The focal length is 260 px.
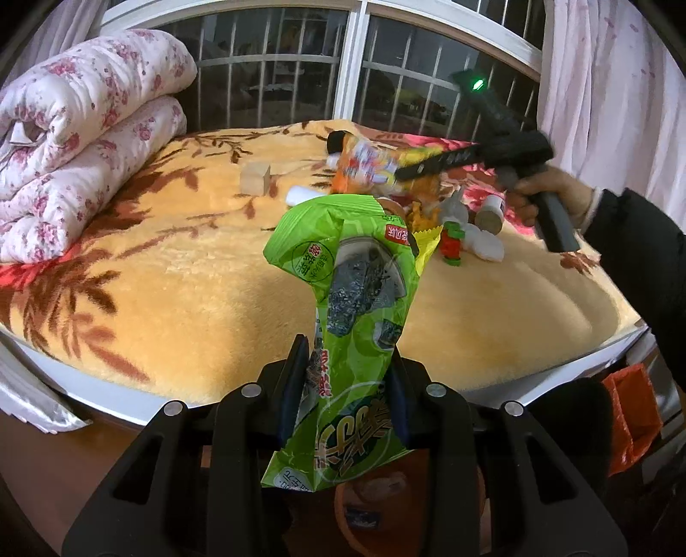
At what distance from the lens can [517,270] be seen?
0.958 ft

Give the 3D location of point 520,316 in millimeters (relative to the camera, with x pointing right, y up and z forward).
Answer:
(181, -39, 227)

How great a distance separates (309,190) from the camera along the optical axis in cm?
33.9

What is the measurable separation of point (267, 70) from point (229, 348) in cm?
83.5

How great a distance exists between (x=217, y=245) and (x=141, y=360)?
13.5 centimetres

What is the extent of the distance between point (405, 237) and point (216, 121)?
906 millimetres

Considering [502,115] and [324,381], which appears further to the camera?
[502,115]

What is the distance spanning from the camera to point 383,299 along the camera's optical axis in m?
0.092

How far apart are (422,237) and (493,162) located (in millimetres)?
155

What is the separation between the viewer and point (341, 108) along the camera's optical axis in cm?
62.3

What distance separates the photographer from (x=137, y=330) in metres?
0.152

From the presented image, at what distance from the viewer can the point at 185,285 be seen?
18.8 centimetres

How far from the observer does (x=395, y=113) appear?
2.469ft

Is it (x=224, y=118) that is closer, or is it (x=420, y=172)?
(x=420, y=172)

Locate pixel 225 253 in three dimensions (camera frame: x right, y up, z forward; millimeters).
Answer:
(-113, 25, 231)

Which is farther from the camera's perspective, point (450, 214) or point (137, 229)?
point (450, 214)

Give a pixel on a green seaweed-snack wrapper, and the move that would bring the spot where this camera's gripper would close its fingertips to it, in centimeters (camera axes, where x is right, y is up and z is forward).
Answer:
(343, 308), offset (0.0, 2.5, -4.3)

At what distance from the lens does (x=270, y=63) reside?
1.927ft
